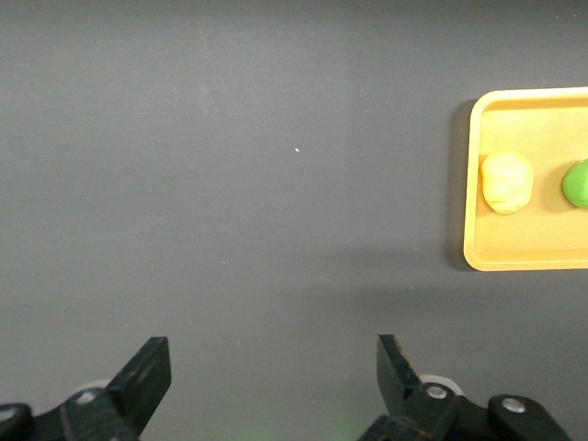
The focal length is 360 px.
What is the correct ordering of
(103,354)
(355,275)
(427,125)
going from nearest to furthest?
(427,125)
(355,275)
(103,354)

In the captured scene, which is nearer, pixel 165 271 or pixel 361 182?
pixel 361 182

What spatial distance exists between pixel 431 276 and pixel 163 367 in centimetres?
51.1

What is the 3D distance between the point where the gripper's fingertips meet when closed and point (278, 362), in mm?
483

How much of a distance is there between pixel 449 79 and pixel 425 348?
1.415ft

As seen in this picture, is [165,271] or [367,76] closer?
[367,76]

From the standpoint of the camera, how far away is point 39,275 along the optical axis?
595 millimetres

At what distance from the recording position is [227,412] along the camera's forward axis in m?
0.64

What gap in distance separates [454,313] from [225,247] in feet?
1.29

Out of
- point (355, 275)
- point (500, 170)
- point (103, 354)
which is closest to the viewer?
point (500, 170)

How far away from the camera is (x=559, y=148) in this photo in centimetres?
53.0

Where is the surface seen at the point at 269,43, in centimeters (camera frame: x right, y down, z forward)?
(-4.0, -26.4, 51.6)

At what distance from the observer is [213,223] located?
0.57m

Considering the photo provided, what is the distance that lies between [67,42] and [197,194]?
29.1cm

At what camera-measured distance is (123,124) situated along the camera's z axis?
1.784 feet

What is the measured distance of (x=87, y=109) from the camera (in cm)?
54.1

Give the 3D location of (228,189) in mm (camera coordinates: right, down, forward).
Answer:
(-107, -54, 559)

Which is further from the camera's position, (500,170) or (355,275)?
(355,275)

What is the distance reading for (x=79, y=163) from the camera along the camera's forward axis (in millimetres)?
557

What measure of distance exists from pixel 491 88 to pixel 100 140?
1.954 ft

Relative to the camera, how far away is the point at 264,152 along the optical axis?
54.7cm

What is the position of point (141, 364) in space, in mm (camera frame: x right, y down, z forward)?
(-55, 50, 126)

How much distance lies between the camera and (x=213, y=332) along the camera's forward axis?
1.989 feet

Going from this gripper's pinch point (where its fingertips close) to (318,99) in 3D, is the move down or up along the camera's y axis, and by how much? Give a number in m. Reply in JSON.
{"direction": "up", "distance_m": 0.248}

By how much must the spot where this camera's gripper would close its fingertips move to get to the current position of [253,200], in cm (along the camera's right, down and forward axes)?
(-5.8, -9.9, 39.7)

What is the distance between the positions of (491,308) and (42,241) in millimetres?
751

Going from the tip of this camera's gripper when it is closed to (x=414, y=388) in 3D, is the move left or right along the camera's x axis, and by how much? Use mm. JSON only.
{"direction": "right", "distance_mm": 47}
